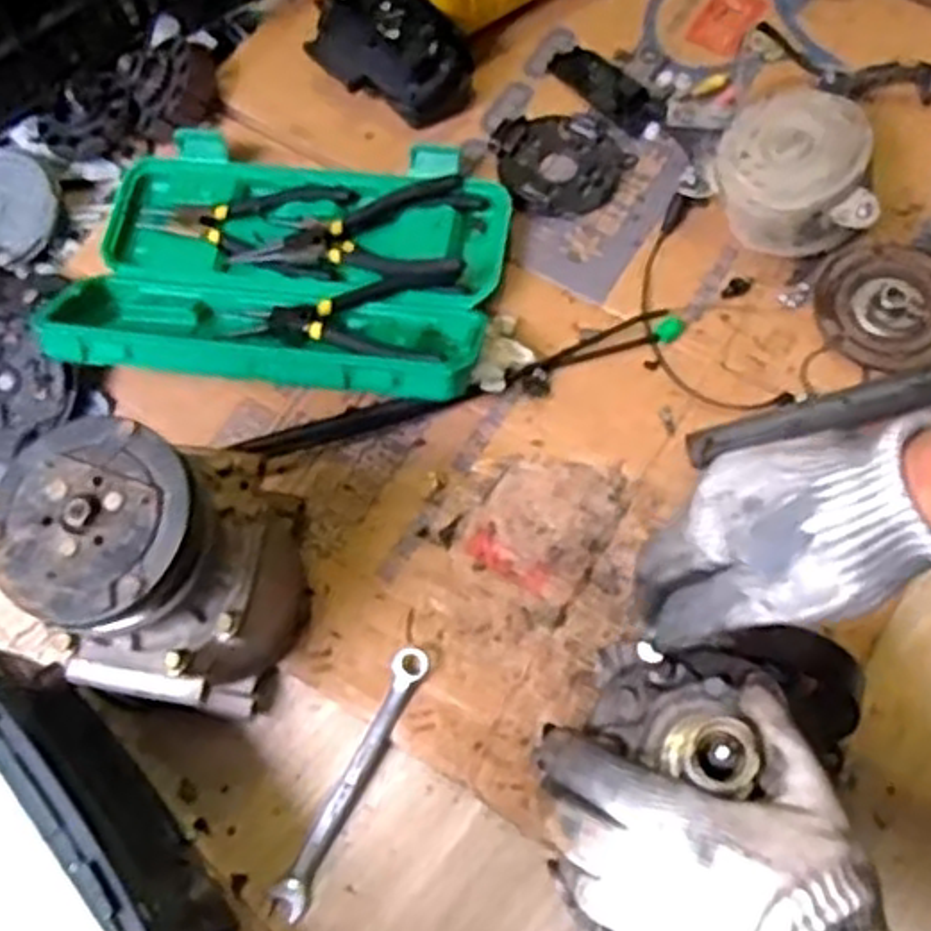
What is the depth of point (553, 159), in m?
0.79
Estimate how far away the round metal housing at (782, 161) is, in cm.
74.4
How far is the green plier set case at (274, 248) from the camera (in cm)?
74.1
